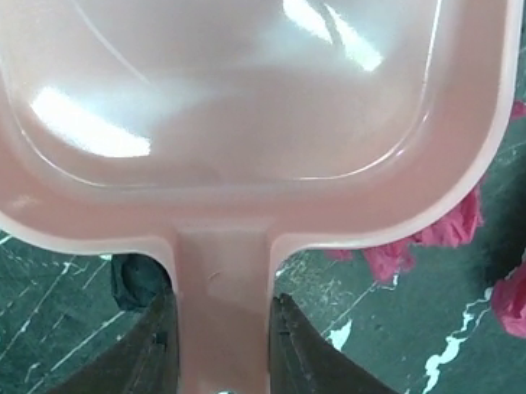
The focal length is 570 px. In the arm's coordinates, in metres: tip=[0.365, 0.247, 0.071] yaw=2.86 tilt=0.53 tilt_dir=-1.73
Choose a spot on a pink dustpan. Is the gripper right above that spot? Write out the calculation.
Pink dustpan: at (217, 78)
Where the gripper would land: (226, 307)
Gap right in the image ≈ -0.005 m
Gap up in the image ≈ 0.057 m
Image right, in the arm's axes = (cos(yaw), sin(yaw)) = (cos(2.86), sin(2.86)) = (-0.961, 0.278)
Image up, in the arm's axes = (-sin(yaw), cos(yaw)) = (-0.278, -0.961)
Move = gap right × image right + gap up × image up = -0.005 × (-0.961, 0.278) + 0.057 × (-0.278, -0.961) = (-0.011, -0.056) m
Target = tip + move = (0.365, 0.247) + (-0.011, -0.056) = (0.354, 0.191) m
Length of the move = √((-0.011)² + (-0.056)²) = 0.057 m
Lined up (within 0.02 m)? 0.057 ≥ 0.02, so no
